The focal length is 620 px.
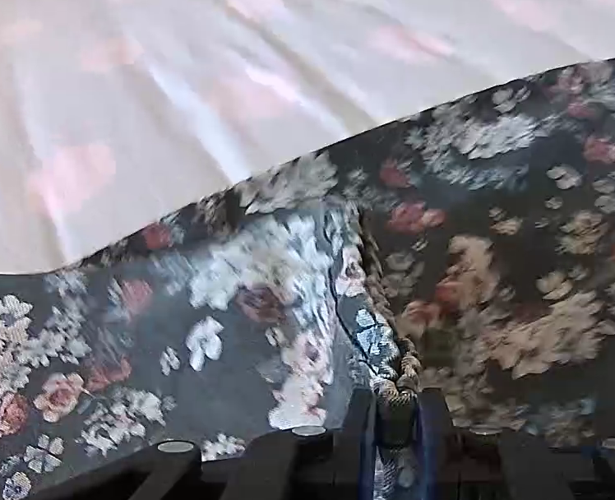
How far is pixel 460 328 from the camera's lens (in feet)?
0.893

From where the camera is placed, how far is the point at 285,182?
0.349m

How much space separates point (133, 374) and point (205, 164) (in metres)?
0.172

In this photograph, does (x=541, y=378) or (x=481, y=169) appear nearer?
(x=541, y=378)

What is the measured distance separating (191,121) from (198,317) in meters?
0.200

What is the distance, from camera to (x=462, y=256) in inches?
12.00

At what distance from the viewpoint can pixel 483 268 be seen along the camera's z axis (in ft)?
0.976

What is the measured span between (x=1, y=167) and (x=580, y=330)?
39.6 cm

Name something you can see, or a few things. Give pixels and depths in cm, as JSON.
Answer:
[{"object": "pink-and-white bedsheet", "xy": [200, 37], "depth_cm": 53.0}]

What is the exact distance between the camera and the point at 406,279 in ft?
0.982

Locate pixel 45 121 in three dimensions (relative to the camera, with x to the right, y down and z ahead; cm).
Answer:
(-21.1, -10.1, 45.1)

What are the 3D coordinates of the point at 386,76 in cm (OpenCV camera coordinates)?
(5.9, -13.4, 45.7)

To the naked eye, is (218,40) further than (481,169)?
Yes

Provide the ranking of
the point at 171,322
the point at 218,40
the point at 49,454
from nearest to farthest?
the point at 49,454 < the point at 171,322 < the point at 218,40

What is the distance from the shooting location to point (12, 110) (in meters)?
0.470

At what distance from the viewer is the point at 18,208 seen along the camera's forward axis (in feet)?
1.234

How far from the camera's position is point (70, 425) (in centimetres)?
23.9

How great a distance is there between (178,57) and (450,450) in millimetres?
470
